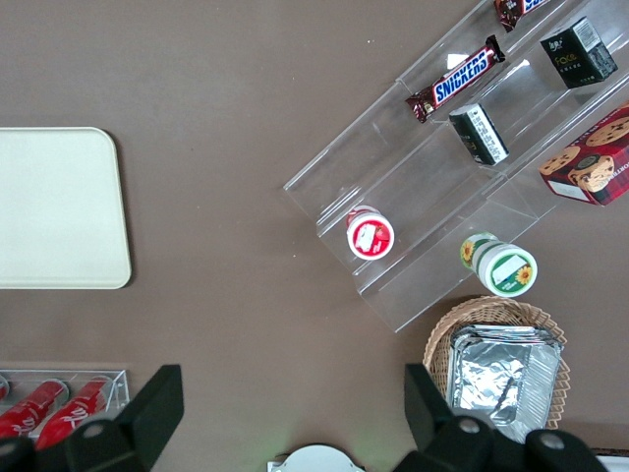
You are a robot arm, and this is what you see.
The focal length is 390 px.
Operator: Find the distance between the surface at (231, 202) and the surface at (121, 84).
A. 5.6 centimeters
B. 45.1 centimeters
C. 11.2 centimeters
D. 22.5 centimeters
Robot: D.
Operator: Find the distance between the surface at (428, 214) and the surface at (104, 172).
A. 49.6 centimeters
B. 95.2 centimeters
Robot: A.
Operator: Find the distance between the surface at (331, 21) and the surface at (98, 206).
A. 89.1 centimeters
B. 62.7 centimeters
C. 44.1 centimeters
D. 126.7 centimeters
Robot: C.
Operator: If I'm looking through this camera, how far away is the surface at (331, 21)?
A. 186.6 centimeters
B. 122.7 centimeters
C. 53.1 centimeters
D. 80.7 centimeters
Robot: C.
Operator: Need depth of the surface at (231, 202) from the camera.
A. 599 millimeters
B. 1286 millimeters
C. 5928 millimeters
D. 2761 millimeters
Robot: A.
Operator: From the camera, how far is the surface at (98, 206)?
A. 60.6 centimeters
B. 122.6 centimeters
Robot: A.
